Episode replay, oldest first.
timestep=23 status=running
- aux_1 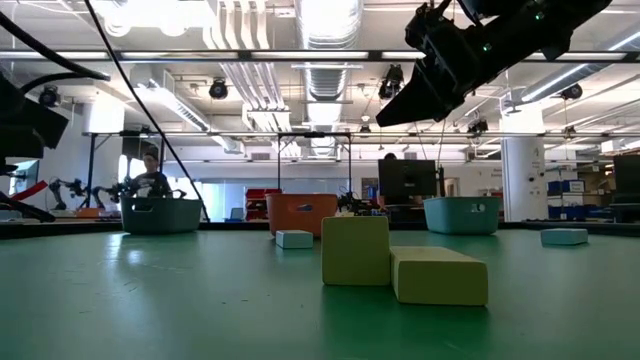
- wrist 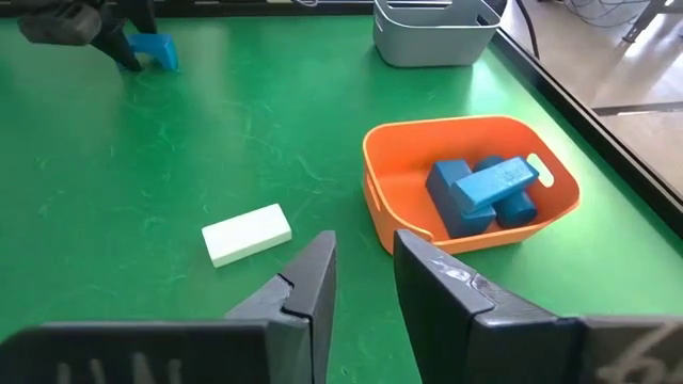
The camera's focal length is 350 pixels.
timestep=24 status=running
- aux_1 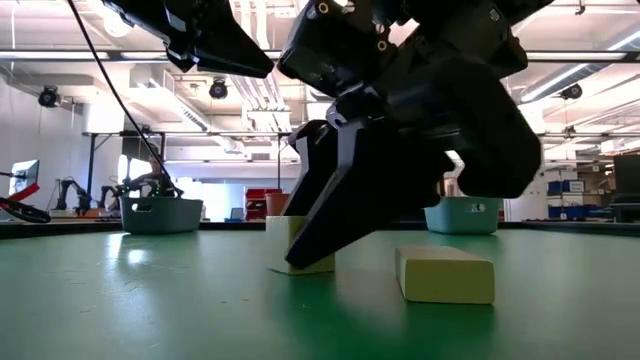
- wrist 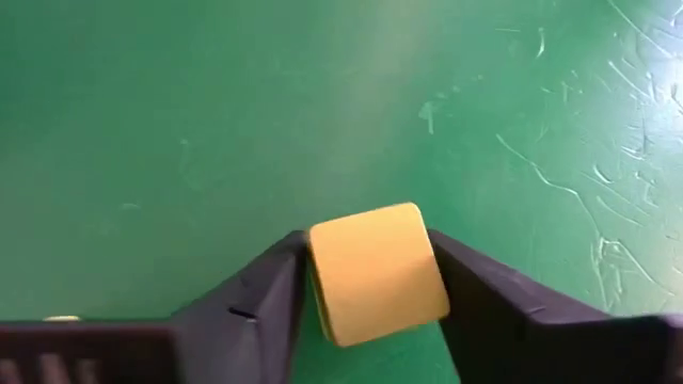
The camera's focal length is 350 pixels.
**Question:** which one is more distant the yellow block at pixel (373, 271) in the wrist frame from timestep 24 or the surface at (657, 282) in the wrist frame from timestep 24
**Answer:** surface at (657, 282) in the wrist frame from timestep 24

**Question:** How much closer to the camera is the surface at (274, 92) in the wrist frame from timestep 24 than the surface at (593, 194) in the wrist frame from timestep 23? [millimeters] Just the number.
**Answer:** 207

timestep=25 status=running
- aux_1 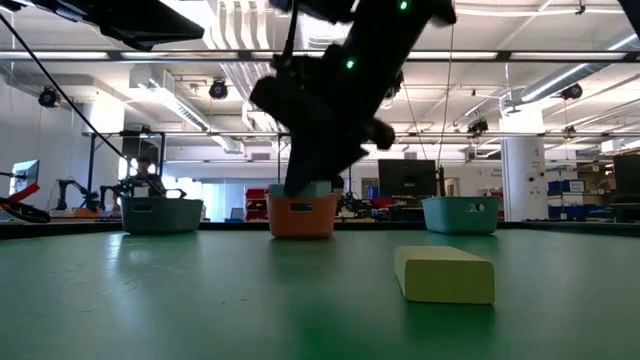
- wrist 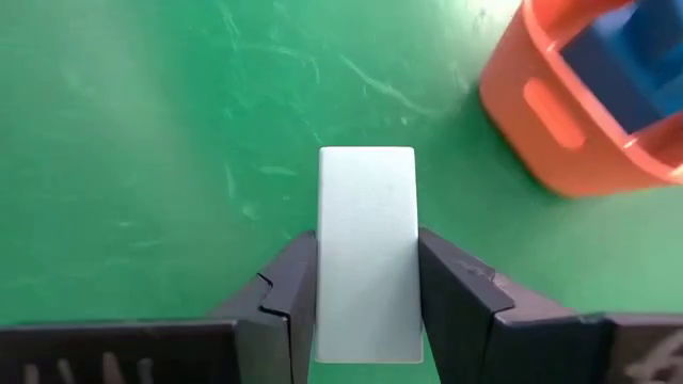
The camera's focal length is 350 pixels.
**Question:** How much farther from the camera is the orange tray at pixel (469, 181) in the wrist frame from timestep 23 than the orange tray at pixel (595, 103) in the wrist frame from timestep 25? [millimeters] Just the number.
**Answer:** 143

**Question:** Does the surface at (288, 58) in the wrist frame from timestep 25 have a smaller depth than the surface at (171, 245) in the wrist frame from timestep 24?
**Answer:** no

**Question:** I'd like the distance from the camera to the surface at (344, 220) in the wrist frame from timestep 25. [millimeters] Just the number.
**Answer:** 102

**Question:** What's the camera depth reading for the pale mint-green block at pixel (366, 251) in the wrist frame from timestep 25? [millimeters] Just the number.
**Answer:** 100

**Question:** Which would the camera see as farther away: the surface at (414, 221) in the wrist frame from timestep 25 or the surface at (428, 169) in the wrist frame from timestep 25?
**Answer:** surface at (428, 169) in the wrist frame from timestep 25

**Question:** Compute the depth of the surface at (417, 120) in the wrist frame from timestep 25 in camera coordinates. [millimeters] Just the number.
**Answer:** 173

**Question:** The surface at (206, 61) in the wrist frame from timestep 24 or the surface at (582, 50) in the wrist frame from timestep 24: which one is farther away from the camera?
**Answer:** surface at (582, 50) in the wrist frame from timestep 24

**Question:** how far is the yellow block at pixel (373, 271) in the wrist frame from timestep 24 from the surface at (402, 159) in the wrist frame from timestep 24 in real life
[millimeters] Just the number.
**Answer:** 50

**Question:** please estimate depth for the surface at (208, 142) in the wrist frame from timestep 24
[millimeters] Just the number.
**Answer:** 115

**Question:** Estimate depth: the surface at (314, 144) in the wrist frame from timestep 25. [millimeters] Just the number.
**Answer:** 163

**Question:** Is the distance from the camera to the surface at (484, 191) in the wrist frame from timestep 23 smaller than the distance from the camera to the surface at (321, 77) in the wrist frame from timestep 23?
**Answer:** yes

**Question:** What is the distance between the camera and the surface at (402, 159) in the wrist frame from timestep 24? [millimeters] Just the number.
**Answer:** 121

